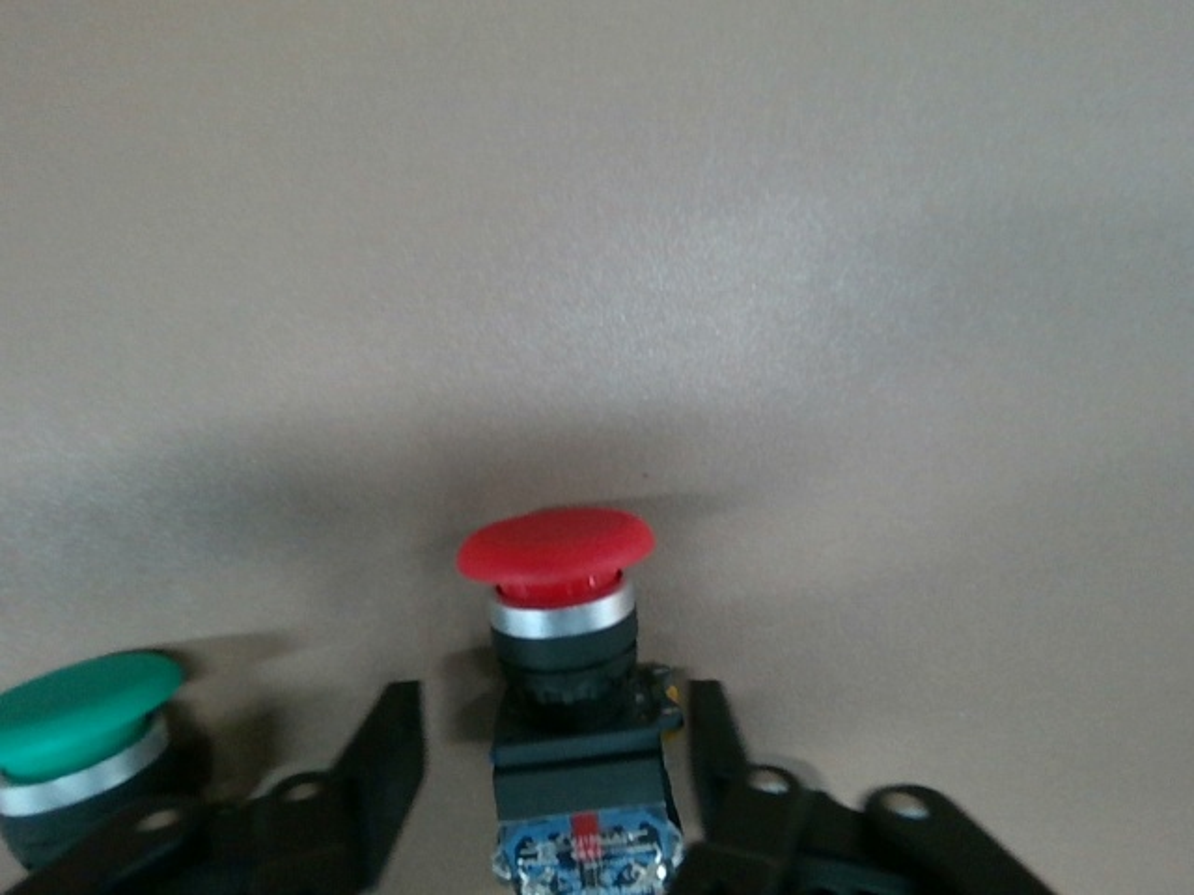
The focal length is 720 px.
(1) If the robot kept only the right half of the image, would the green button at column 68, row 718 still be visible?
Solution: no
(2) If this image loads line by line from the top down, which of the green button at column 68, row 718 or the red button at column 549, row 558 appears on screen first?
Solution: the red button
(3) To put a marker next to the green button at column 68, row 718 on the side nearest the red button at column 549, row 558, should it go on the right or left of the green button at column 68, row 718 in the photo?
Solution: right
